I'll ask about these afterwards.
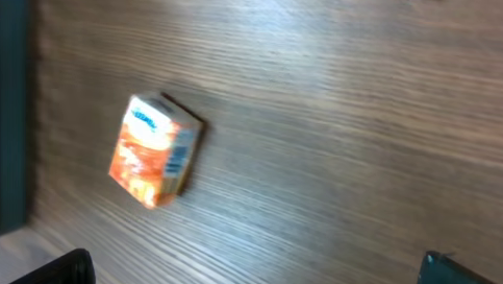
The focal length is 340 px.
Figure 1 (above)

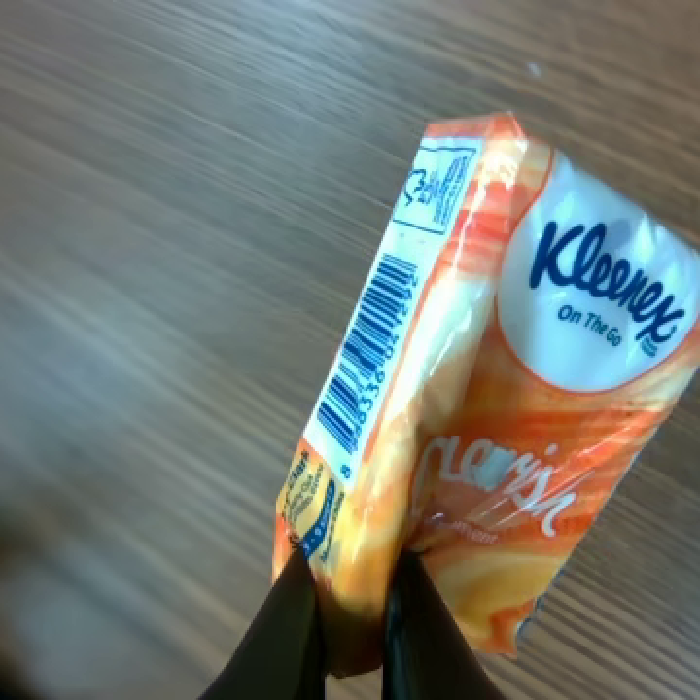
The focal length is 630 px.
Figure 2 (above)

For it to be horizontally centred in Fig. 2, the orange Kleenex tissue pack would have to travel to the left.
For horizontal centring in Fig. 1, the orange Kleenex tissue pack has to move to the right.
